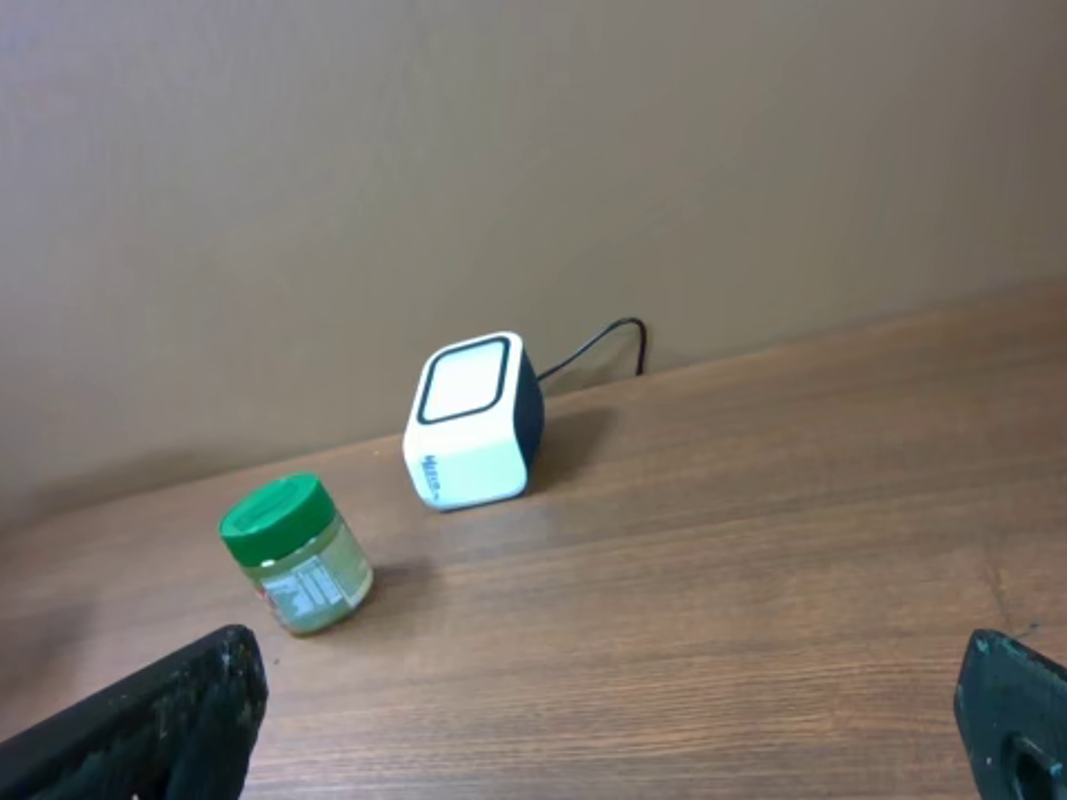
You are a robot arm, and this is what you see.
With 12 o'clock as straight ahead, which is closer to the direction of the green-lidded jar at [290, 541] for a viewer in front of the camera looking back at it: 9 o'clock or 3 o'clock?
Answer:
3 o'clock
Which of the green-lidded jar at [290, 541] or the white barcode scanner at [476, 410] would a right-to-left scan of the image pass over first?
Answer:
the white barcode scanner
